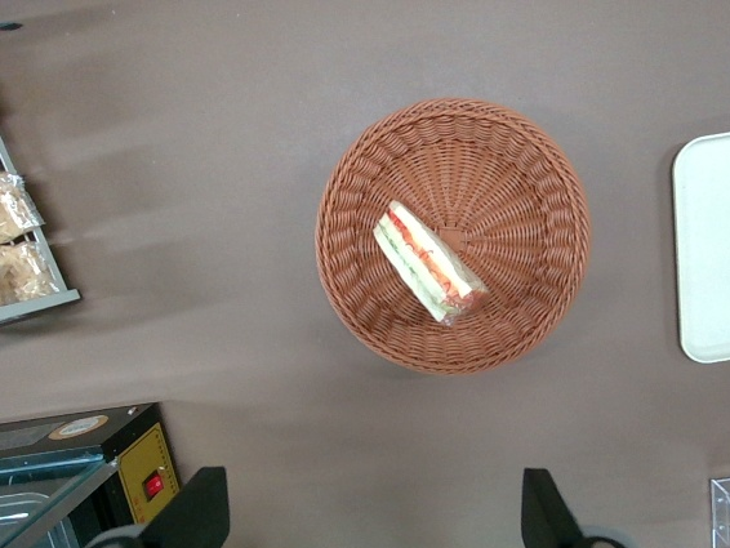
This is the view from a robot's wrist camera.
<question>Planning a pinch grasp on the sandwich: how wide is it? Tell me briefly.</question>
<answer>About 5.6 cm.</answer>
